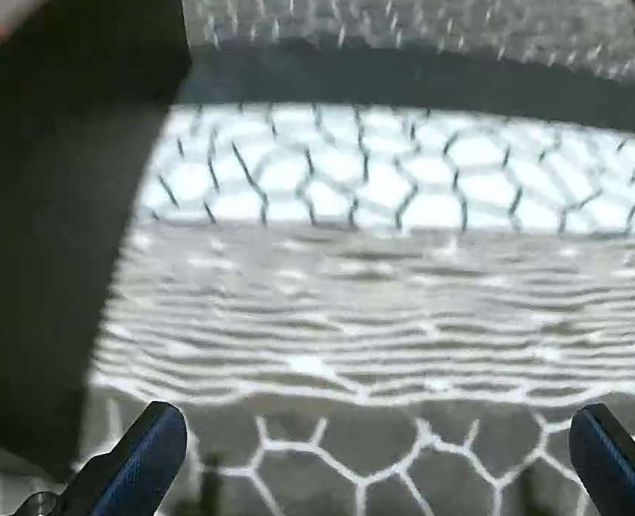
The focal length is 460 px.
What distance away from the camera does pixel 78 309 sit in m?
0.16

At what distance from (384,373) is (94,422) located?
113 millimetres

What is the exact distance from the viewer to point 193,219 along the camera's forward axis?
0.21m

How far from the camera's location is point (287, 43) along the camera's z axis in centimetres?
32.4

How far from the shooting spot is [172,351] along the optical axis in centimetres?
17.2

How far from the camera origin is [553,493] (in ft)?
0.43

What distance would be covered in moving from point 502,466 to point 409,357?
0.177ft

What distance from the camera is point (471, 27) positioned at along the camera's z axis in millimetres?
352

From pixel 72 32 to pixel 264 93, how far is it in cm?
15.4

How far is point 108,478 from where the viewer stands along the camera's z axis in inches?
2.99

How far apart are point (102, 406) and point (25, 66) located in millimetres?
122

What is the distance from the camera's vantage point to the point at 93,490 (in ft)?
0.24

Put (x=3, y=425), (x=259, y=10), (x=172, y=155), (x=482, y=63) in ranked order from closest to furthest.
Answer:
(x=3, y=425) < (x=172, y=155) < (x=482, y=63) < (x=259, y=10)

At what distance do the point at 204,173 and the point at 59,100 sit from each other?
0.10m

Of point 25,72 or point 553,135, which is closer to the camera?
point 25,72

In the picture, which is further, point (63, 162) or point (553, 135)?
point (553, 135)

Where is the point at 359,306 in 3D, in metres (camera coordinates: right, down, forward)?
(0.017, 0.019, 0.182)

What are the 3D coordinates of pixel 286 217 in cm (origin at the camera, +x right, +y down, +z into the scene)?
(-1.4, -1.8, 21.3)

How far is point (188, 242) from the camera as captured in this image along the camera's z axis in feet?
0.67

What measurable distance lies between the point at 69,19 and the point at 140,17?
7.5 cm

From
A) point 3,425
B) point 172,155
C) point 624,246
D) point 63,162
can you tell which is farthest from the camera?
point 172,155

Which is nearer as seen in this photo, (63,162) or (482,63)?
(63,162)

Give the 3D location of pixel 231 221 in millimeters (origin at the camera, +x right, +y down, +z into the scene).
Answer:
(-40, -17, 212)
